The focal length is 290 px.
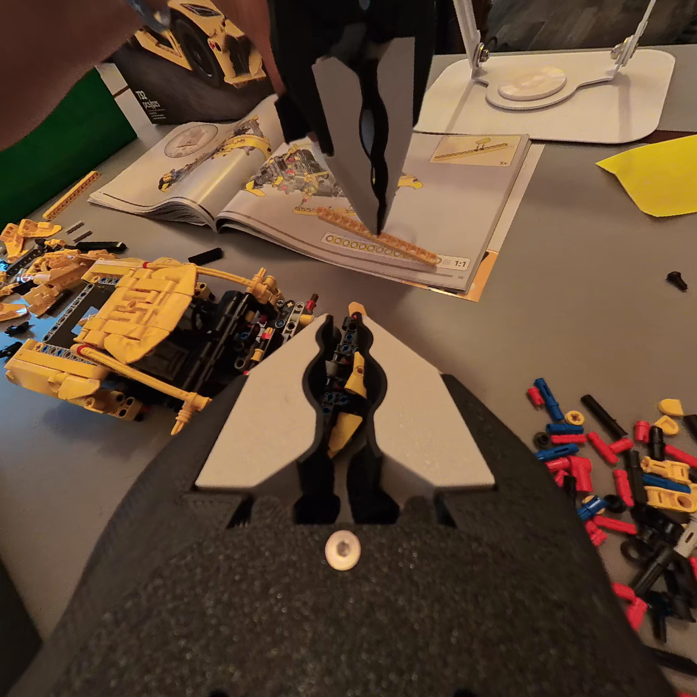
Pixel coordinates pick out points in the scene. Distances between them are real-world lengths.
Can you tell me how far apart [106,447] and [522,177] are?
39.3 centimetres

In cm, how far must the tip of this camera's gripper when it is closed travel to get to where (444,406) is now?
8.1

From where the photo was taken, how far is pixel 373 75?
0.162m

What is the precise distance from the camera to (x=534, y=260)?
211 millimetres

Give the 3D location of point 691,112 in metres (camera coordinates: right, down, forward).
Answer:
(0.292, -0.201, 0.249)

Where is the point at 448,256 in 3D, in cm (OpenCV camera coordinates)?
(7.8, -7.1, 22.8)

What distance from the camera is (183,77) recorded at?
0.409 metres

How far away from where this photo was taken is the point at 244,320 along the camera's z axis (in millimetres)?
192

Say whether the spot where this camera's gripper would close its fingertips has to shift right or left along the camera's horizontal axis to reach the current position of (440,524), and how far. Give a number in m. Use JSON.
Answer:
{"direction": "right", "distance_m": 0.021}

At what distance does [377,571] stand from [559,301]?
207mm

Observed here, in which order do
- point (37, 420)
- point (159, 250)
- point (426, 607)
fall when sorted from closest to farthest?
1. point (426, 607)
2. point (37, 420)
3. point (159, 250)

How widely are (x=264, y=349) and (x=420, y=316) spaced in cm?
10.9

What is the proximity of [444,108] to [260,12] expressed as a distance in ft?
0.825

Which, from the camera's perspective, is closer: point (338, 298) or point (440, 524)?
point (440, 524)

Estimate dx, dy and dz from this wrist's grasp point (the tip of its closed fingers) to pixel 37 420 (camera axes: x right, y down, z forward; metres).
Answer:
(-0.248, 0.072, 0.082)

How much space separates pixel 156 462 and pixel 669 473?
0.203 m

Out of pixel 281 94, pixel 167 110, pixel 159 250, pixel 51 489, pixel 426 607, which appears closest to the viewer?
pixel 426 607

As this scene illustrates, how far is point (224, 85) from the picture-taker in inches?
15.66

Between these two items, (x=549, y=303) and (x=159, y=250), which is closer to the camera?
(x=549, y=303)

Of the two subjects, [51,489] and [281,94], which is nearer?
[281,94]

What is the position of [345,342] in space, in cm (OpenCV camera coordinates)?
(-0.2, -0.4, 18.2)

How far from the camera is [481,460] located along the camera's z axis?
2.69 inches

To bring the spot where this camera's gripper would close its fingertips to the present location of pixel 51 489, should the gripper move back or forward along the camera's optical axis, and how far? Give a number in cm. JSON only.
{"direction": "forward", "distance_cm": 4.8}

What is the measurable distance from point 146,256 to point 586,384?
15.76 inches

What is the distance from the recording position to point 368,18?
5.88 inches

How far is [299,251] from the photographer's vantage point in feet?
0.855

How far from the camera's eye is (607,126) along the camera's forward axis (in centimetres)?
25.8
